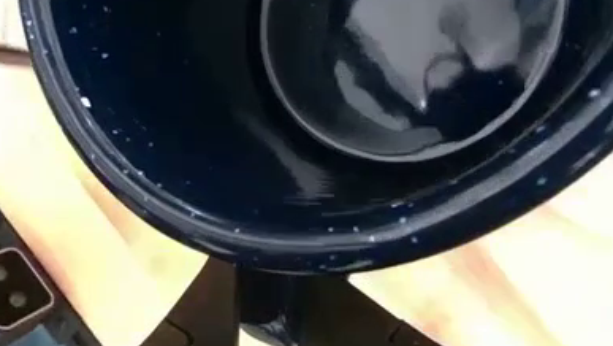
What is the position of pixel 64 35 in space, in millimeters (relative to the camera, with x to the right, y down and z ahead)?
(-43, -24, 87)

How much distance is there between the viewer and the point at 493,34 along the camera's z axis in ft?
0.415

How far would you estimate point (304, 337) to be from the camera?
0.097 m

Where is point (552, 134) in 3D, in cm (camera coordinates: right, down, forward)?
(2.9, -0.5, 6.7)

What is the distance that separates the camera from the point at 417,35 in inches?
5.22

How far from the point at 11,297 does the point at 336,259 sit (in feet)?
0.833

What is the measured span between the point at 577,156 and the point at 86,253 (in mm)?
276

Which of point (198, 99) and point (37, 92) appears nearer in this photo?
point (198, 99)

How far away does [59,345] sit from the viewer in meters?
0.292

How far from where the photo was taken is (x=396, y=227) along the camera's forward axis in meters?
0.070

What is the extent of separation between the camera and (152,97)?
105 mm

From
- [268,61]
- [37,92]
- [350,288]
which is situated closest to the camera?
[350,288]

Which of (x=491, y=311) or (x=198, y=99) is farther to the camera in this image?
(x=491, y=311)

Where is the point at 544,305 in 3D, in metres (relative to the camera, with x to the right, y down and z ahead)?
(0.103, 0.059, 0.243)

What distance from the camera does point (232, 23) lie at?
5.22 inches

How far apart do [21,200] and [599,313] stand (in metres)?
0.305

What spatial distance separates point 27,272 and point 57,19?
0.787ft

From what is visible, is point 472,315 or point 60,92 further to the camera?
point 472,315

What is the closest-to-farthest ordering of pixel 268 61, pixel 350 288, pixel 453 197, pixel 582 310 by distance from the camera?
pixel 453 197
pixel 350 288
pixel 268 61
pixel 582 310

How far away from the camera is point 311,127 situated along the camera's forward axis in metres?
0.138

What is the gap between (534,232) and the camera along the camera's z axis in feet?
0.789

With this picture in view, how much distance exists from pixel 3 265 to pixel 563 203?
27.9 centimetres
